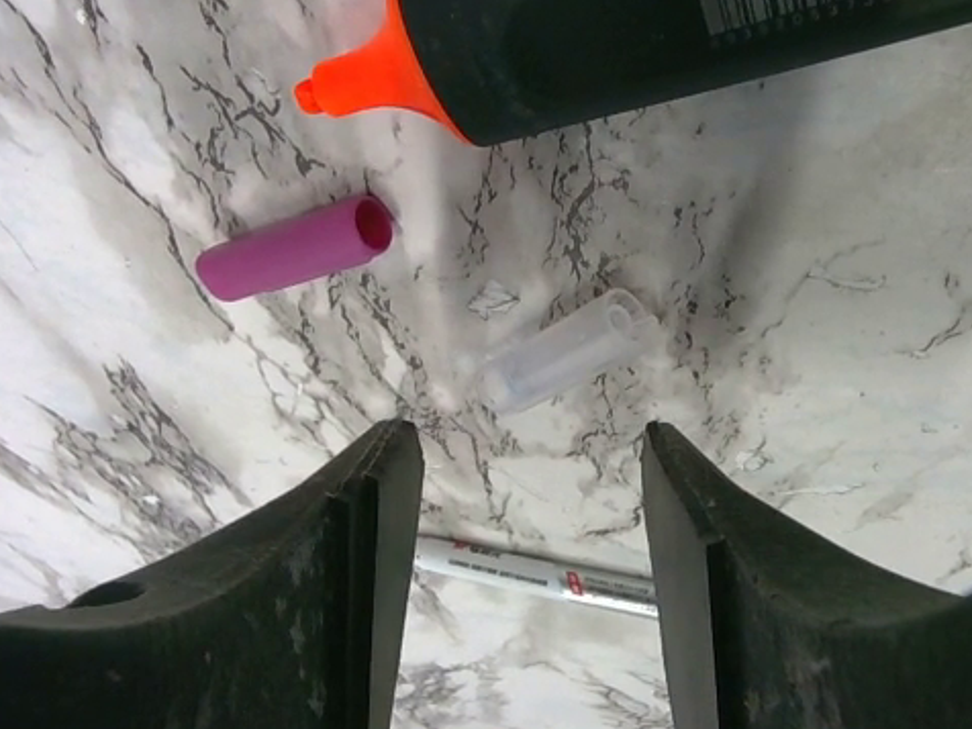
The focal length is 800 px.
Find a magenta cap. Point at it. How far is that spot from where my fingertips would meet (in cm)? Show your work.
Where the fingertips would meet: at (528, 446), depth ≈ 14.9 cm
Magenta cap: at (337, 237), depth ≈ 14.0 cm
Ahead = object depth − fingertip depth = 14.0 − 14.9 = -0.9 cm
Right of the fingertips ≈ -3.3 cm
Down from the fingertips ≈ -3.7 cm
Total distance = √(ahead² + right² + down²) = √((-0.9)² + (-3.3)² + (-3.7)²) = 5.0 cm
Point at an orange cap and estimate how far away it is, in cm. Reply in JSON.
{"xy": [378, 74], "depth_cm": 10.7}
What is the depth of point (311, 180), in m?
0.14
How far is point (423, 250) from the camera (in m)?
0.15
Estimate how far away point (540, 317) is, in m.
0.16
